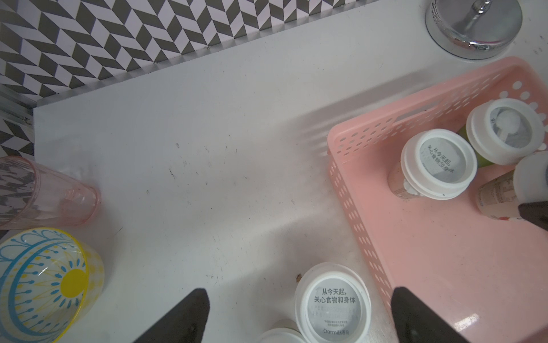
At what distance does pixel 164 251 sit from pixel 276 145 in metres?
0.209

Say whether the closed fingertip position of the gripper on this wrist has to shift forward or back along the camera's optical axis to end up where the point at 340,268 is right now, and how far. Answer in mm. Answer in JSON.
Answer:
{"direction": "forward", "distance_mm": 89}

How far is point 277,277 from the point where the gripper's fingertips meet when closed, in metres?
0.167

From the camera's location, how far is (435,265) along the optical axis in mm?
248

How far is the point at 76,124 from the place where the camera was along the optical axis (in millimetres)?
312

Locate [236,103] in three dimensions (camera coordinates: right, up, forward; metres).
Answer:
(-0.083, 0.120, 0.318)

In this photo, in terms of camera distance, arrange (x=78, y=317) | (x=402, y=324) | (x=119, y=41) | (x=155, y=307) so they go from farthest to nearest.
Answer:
1. (x=119, y=41)
2. (x=155, y=307)
3. (x=78, y=317)
4. (x=402, y=324)

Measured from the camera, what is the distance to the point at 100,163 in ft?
0.959

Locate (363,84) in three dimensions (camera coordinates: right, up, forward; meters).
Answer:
(0.131, 0.151, 0.323)

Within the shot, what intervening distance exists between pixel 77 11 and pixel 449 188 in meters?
0.498

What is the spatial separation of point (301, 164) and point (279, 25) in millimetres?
264

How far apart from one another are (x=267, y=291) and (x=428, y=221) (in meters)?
0.233

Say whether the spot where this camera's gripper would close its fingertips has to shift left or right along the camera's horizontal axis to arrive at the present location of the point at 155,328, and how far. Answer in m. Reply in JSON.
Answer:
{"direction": "left", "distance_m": 0.046}

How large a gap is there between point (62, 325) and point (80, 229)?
0.106m

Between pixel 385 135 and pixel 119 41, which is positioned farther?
pixel 119 41

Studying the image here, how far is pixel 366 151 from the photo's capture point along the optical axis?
0.287 meters

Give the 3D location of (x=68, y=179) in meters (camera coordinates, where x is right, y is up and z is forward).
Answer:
(-0.269, 0.001, 0.237)

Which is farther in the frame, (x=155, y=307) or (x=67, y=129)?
(x=67, y=129)

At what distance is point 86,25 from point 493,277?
0.635 metres

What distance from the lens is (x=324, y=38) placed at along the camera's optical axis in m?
0.352

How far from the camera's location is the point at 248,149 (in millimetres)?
294

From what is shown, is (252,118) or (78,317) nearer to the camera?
(78,317)

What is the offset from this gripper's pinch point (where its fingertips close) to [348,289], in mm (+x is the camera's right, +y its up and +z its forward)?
(58, -44, 84)

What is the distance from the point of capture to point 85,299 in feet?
0.648

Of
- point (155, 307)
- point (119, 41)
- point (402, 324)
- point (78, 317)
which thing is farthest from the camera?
point (119, 41)

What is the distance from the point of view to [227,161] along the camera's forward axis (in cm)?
29.0

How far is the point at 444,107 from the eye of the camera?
25.7 cm
